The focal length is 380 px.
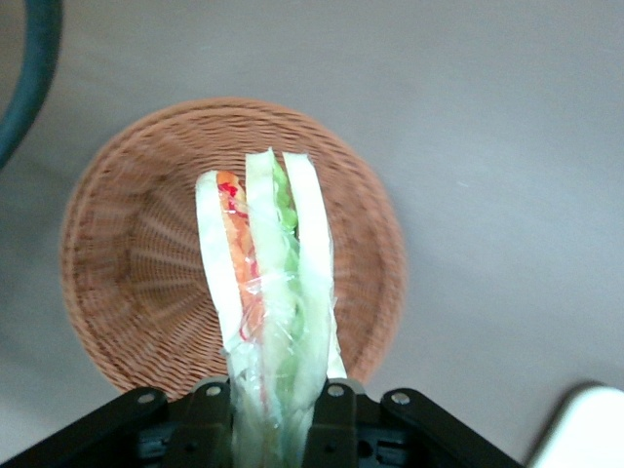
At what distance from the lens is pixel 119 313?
0.352 metres

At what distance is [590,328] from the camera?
367 millimetres

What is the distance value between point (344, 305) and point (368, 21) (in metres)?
0.256

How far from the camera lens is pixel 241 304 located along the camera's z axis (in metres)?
0.129

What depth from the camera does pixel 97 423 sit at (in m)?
0.100

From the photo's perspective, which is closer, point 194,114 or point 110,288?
point 194,114

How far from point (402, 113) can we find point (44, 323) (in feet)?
1.362

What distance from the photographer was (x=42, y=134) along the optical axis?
0.359m

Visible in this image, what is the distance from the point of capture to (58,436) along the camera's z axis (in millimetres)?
96

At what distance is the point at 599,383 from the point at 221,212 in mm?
422

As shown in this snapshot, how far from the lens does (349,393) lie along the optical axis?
0.114 meters

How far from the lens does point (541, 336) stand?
37.1 cm

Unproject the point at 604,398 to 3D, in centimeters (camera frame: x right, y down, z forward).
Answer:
(28.4, 15.7, 37.0)

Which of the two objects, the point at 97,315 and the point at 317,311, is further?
the point at 97,315

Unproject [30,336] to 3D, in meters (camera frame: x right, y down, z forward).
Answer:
(-0.296, 0.102, 0.392)

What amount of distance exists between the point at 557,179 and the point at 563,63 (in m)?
0.101

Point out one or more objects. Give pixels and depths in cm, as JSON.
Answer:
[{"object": "sandwich", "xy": [264, 283], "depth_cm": 13.1}, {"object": "reddish-brown wicker basket", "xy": [136, 253], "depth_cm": 36.0}, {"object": "tray", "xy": [586, 430], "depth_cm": 37.7}]

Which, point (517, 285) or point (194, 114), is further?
point (517, 285)
